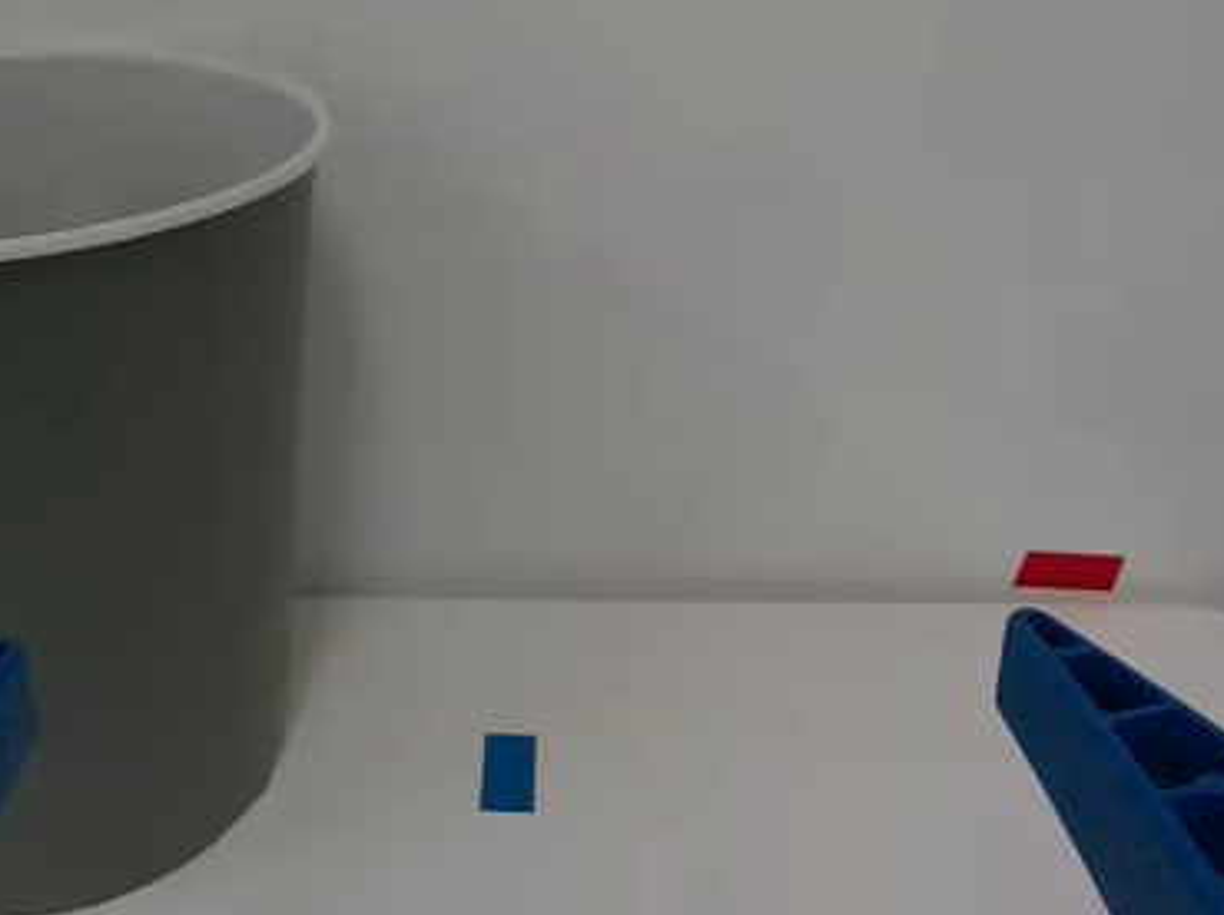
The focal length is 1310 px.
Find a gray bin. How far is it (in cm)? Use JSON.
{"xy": [68, 363], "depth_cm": 31.7}
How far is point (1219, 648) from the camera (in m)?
0.535
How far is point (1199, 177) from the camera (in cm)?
48.9
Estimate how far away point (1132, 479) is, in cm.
54.3
